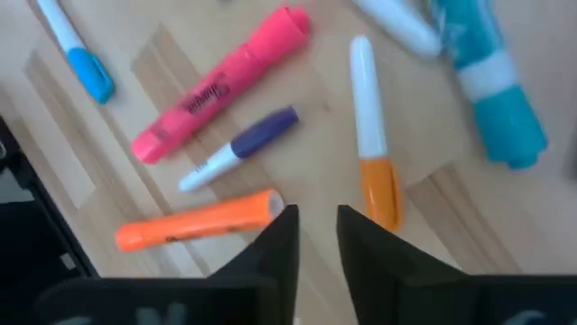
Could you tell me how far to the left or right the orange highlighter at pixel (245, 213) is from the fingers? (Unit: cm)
To line the gripper up with the orange highlighter at pixel (245, 213), it needs to move 3.3 centimeters to the left.
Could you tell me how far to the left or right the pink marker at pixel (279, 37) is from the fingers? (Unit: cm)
To line the gripper up with the pink marker at pixel (279, 37), it needs to move 1.5 centimeters to the left.
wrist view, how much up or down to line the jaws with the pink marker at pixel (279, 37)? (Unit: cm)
According to the wrist camera, the pink marker at pixel (279, 37) sits relative to the claw's center line at 6.3 centimeters up.
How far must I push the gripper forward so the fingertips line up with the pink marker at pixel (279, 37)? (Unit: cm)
Measured along the approach axis, the fingertips are short of the pink marker at pixel (279, 37) by 4.3 centimeters.
